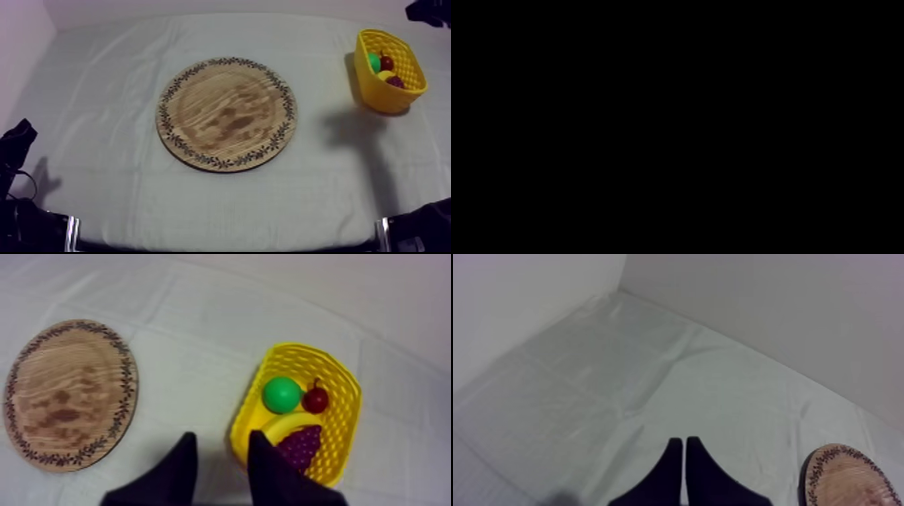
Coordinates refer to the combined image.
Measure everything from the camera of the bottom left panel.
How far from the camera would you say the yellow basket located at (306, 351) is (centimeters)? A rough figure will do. 41 centimeters, roughly.
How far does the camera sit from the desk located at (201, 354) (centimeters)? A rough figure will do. Approximately 48 centimeters.
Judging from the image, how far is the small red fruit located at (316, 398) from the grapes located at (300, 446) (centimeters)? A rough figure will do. Looks like 9 centimeters.
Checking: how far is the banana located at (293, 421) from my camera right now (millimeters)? I'd estimate 423 millimeters.
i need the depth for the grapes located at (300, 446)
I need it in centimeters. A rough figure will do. The grapes located at (300, 446) sits about 40 centimeters away.
